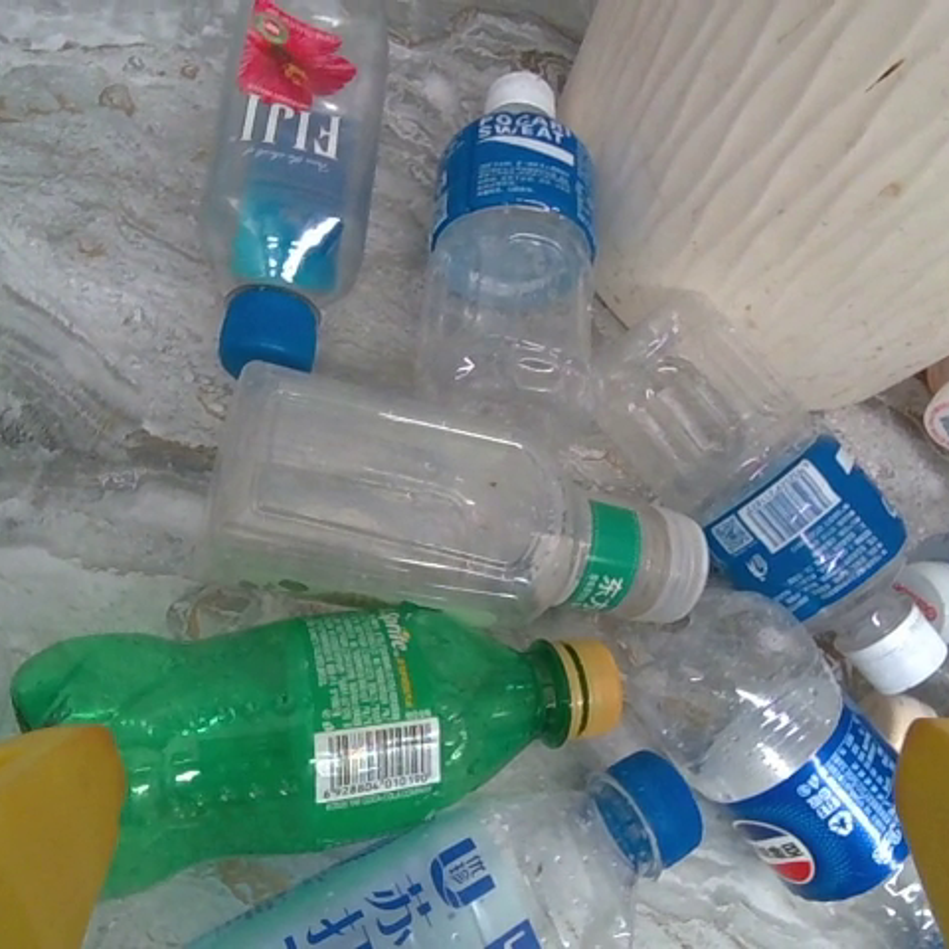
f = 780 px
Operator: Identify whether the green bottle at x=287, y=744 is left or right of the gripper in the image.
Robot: Left.
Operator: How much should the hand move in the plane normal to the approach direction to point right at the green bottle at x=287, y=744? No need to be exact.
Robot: Left by 5 centimetres; down by 7 centimetres.
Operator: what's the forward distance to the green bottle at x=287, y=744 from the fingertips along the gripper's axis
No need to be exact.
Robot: 7 centimetres.
